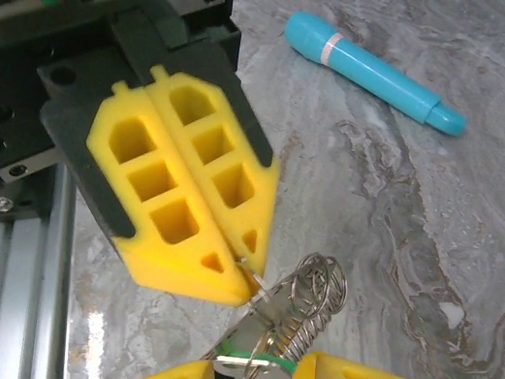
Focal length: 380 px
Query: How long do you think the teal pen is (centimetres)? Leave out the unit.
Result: 23.4
